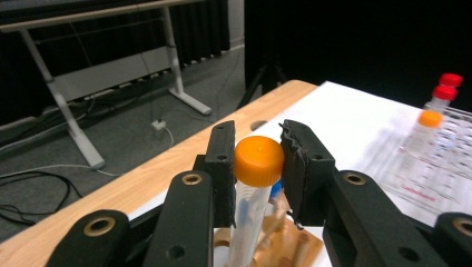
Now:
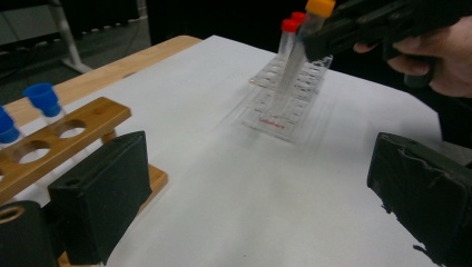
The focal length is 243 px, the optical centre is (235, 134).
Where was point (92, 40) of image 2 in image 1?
[191, 71]
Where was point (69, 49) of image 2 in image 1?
[176, 81]
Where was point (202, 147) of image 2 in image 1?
hidden
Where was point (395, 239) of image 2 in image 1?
out of view
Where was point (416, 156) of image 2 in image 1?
on the gripper
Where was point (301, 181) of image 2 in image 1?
out of view
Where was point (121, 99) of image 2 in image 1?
hidden
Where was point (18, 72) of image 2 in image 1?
[138, 100]
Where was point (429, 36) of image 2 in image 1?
out of view
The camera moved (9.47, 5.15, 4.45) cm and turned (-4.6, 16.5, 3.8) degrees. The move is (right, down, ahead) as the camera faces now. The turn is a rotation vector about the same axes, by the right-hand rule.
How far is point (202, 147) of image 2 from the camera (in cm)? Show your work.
In image 1: hidden, so can't triangulate
Depth by eye ≈ 30.8 cm
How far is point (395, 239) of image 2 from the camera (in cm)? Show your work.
In image 1: out of view, so can't triangulate
Depth by eye ≈ 23.6 cm
